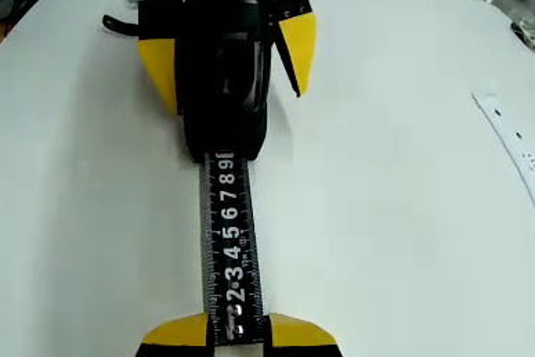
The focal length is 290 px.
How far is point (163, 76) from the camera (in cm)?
14.9
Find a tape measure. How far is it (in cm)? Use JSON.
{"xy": [231, 278], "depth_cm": 12.4}
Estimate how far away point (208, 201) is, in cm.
14.4
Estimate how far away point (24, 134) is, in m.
0.184
